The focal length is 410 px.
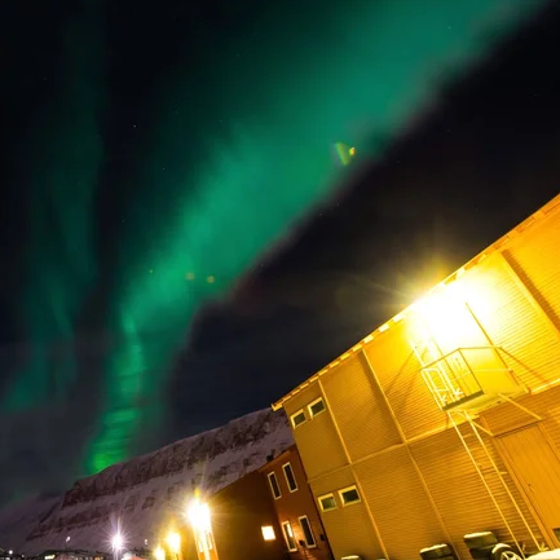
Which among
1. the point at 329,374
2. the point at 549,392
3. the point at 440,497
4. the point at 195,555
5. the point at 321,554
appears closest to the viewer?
the point at 549,392

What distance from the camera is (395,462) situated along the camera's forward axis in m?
16.9

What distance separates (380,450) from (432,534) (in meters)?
3.25

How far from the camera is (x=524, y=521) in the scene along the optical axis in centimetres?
1282

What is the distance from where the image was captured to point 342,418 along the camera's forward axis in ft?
63.3

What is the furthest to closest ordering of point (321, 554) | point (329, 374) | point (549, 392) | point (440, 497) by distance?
1. point (321, 554)
2. point (329, 374)
3. point (440, 497)
4. point (549, 392)

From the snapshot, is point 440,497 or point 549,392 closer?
point 549,392

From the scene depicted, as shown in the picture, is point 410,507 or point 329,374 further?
point 329,374

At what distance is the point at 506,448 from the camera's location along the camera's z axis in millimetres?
13539

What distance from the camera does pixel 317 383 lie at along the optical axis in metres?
20.9

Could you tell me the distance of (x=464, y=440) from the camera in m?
14.6

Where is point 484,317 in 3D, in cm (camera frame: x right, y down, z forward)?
(679, 123, 1367)

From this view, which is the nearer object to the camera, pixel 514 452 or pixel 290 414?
pixel 514 452

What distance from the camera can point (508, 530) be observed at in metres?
13.3

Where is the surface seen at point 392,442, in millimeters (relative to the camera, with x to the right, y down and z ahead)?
(4562, 6560, 16968)

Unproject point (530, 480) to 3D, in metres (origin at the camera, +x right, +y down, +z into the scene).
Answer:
(7.68, 6.11, 12.87)

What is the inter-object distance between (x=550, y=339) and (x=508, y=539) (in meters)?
6.48

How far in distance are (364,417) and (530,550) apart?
7.02 meters

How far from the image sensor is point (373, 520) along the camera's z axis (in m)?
17.7

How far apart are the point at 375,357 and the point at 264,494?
57.2ft

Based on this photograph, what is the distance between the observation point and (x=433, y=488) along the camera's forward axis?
15.5 m

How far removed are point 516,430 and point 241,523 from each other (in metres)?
22.5

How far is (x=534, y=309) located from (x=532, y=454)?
446 centimetres
